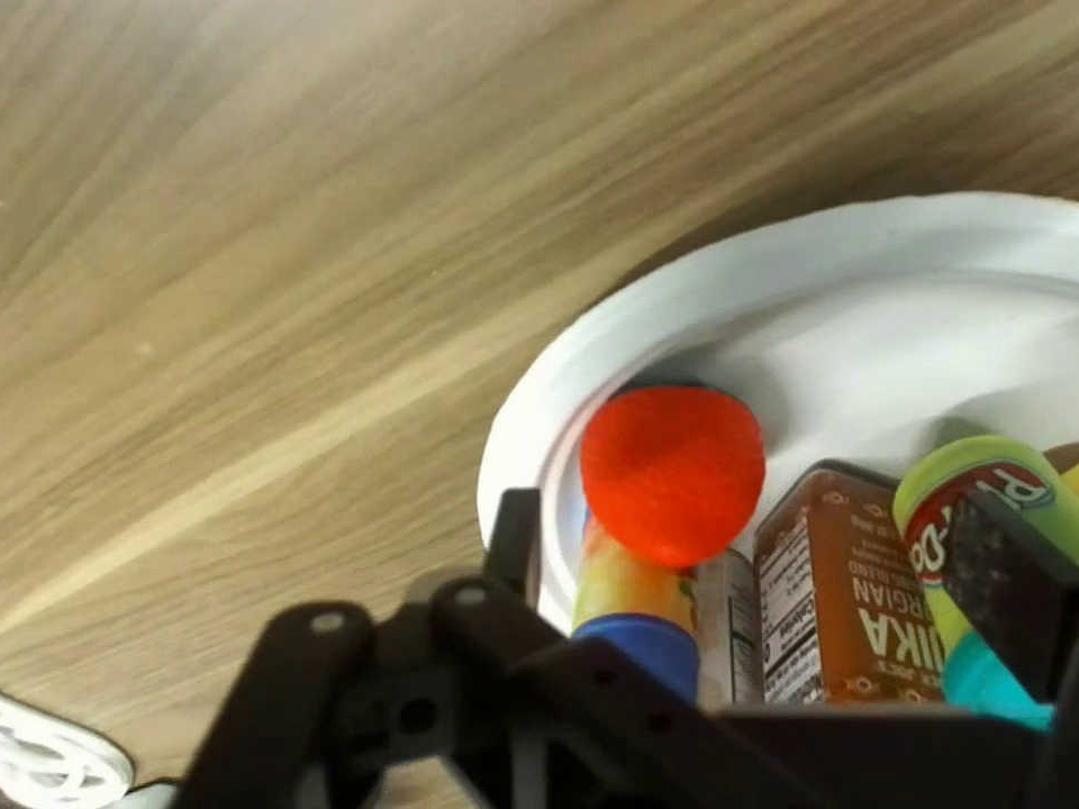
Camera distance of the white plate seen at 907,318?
191 mm.
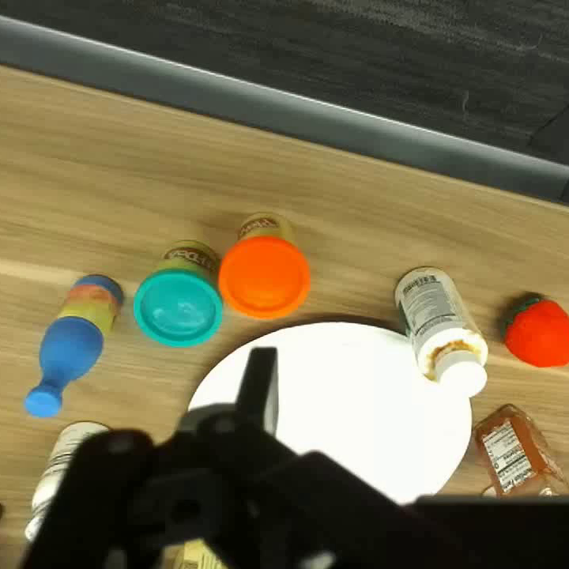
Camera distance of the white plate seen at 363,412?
456 mm.
